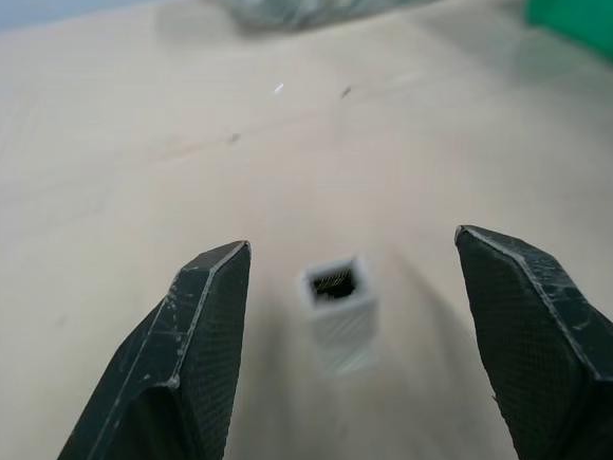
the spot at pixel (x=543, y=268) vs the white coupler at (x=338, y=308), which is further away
The white coupler at (x=338, y=308)
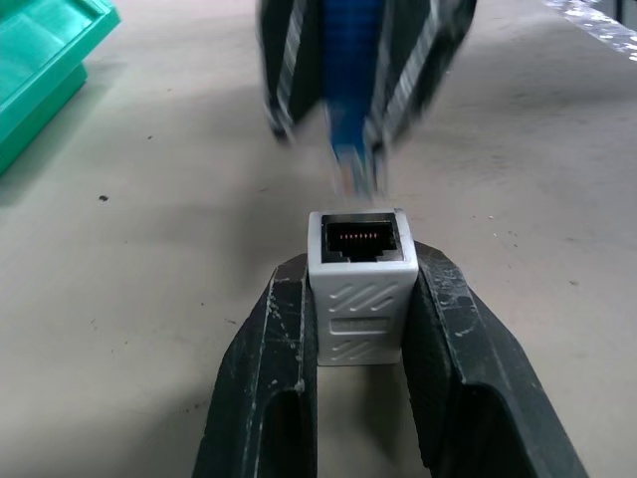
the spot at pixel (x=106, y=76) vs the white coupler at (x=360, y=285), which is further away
The spot at pixel (x=106, y=76)
